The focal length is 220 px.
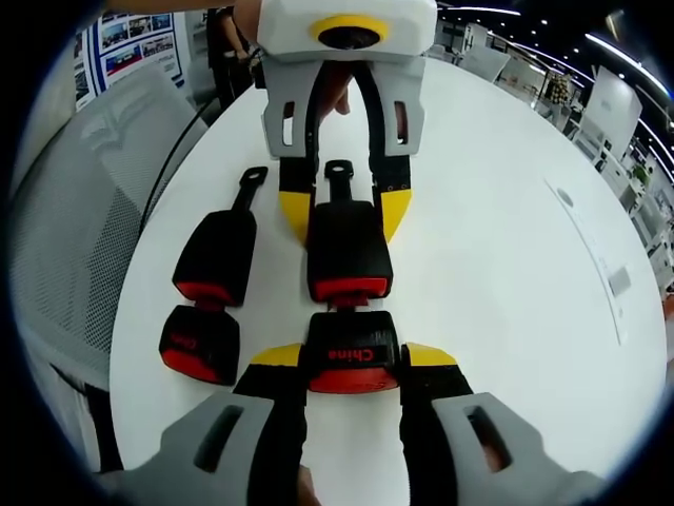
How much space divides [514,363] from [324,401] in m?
0.142

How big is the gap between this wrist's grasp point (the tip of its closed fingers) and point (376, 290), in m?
0.043

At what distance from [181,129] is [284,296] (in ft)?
1.144

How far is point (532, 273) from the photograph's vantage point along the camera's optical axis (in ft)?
0.526

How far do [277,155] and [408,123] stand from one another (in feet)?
0.265

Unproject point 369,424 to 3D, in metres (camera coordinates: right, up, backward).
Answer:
(0.016, -0.101, -0.103)

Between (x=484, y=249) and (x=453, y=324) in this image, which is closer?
(x=453, y=324)

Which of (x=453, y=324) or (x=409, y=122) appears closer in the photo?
(x=409, y=122)

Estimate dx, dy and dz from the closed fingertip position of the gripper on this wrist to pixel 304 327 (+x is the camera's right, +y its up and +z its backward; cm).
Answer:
(-2.8, 1.4, -1.3)

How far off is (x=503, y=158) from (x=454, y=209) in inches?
7.77

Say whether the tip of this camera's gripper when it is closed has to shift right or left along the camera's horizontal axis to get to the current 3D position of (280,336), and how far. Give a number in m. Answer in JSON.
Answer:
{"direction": "left", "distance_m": 0.044}

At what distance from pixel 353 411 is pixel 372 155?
158mm

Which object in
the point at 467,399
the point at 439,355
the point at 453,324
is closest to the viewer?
the point at 467,399

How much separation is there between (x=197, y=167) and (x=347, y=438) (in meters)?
0.335

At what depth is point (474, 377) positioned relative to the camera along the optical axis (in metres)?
0.116

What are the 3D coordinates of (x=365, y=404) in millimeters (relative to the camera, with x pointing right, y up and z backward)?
(14, -90, -111)

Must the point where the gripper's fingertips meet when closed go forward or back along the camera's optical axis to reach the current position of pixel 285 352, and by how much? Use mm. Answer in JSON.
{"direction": "back", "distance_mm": 30}

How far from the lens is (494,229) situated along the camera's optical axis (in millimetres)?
189

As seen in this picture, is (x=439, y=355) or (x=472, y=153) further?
(x=472, y=153)

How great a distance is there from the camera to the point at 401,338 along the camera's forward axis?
134mm

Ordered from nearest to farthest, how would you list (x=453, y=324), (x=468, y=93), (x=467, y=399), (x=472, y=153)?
(x=467, y=399)
(x=453, y=324)
(x=472, y=153)
(x=468, y=93)

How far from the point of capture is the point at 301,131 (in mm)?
113

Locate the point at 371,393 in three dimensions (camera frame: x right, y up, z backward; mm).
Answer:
(17, -84, -115)

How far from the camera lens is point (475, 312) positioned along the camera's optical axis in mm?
143

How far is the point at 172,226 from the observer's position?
186 mm

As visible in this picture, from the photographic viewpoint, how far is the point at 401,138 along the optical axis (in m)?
0.124

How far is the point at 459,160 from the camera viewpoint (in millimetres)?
249
